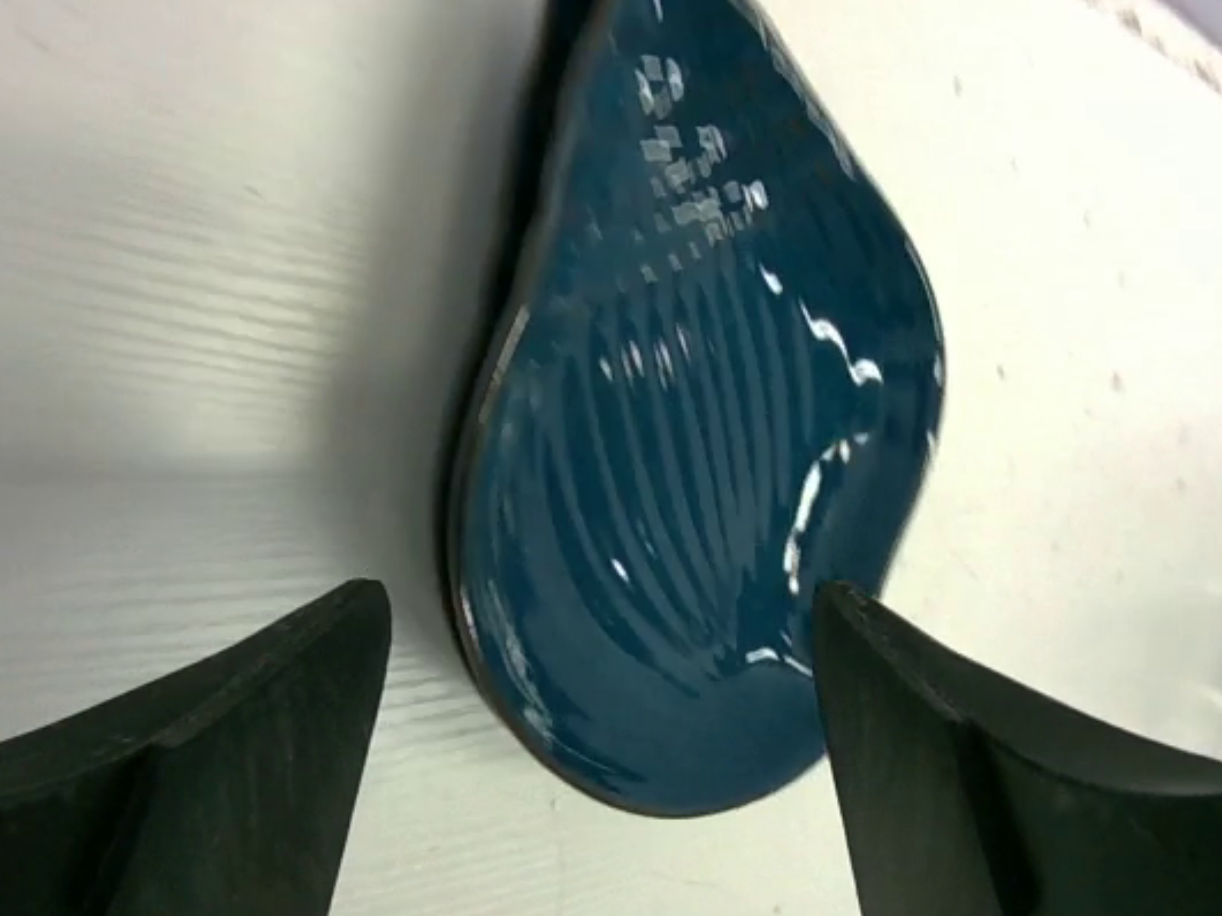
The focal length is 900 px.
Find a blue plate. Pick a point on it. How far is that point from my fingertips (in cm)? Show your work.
Where the fingertips would meet: at (596, 599), depth ≈ 14.9 cm
Blue plate: at (700, 429), depth ≈ 22.7 cm
Ahead = object depth − fingertip depth = 22.7 − 14.9 = 7.8 cm
Right of the fingertips ≈ 2.3 cm
Down from the fingertips ≈ -3.4 cm
Straight-line distance = √(ahead² + right² + down²) = √(7.8² + 2.3² + (-3.4)²) = 8.8 cm
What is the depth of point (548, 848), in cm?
26.6
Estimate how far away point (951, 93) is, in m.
0.302
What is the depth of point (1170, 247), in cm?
40.8
